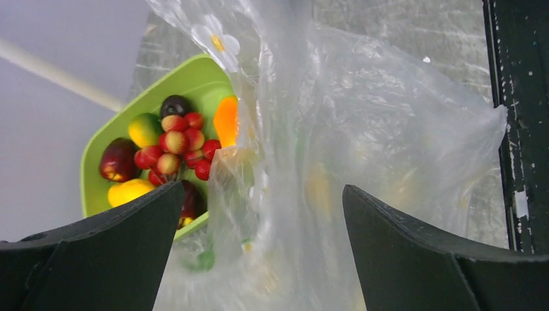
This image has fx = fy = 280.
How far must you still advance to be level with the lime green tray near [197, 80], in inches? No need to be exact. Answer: That'd be 14 in.
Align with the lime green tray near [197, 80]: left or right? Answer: That's left.
